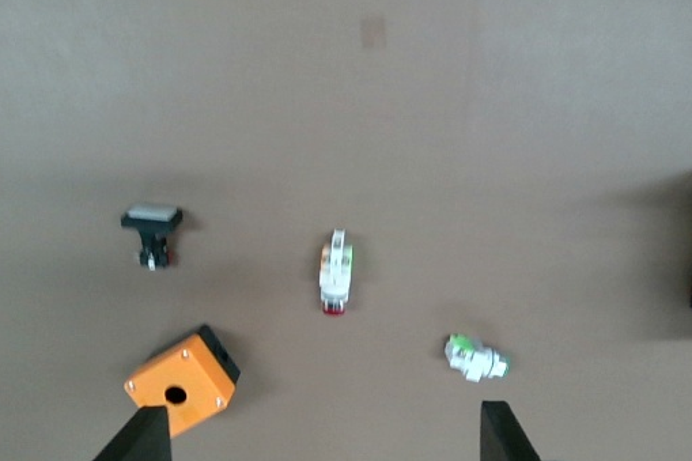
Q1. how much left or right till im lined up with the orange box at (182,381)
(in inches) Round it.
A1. Estimate: 6 inches left.

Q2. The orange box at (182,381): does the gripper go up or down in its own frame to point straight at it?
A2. It's down.

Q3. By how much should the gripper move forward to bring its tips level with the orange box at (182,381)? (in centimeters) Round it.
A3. About 33 centimeters.

